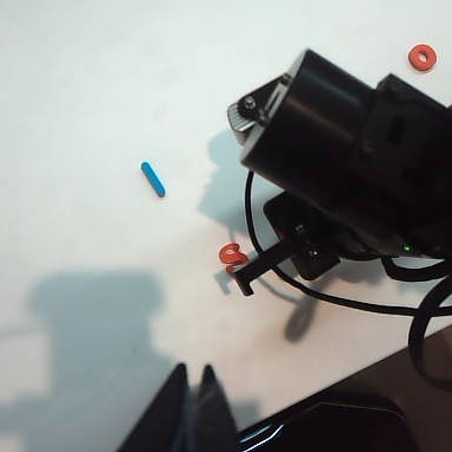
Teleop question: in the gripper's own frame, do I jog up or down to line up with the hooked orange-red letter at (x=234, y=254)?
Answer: Down.
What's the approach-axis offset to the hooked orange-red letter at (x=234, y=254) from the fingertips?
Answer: About 0.274 m.
